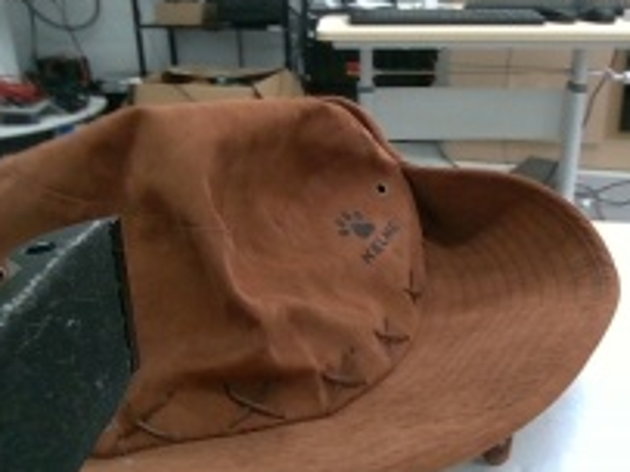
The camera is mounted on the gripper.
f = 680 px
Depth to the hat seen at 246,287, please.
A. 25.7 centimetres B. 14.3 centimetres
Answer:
A. 25.7 centimetres
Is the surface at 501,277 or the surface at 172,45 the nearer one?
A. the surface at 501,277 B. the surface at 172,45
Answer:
A. the surface at 501,277
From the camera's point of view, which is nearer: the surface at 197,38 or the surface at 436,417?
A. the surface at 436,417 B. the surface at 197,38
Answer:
A. the surface at 436,417
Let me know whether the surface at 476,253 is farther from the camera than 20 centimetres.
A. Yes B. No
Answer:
A. Yes
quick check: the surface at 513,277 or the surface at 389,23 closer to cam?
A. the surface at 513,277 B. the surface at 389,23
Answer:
A. the surface at 513,277
